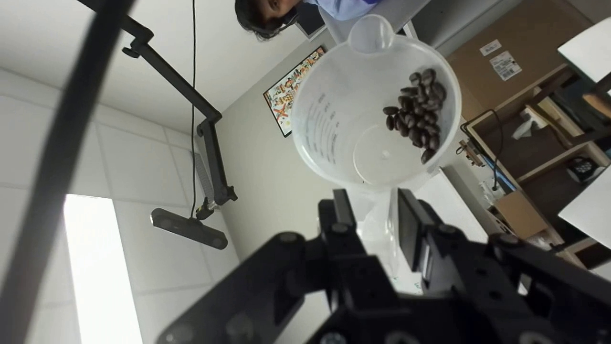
Input: i need the depth for the spot at (19, 162)
Roughly is fine. Tell me briefly.
Output: 217cm from the camera.
Input: Which is nearer in depth, the spot at (202, 19) or the spot at (126, 316)? Tell me briefly.
Output: The spot at (126, 316) is in front.
Input: How much distance separates the camera from the spot at (432, 102)? Roughly is fine. Tell me briefly.
Output: Looks like 19cm.
Input: What depth does the camera see the spot at (528, 197) at? Roughly is fine. Tell me briefly.
Output: 167cm from the camera.
Input: The spot at (431, 294) closer than 6cm to the lens?
Output: No.
Input: Looking at this photo, what's the depth of the spot at (244, 183)? Roughly is fine. Tell me briefly.
Output: Its depth is about 363cm.
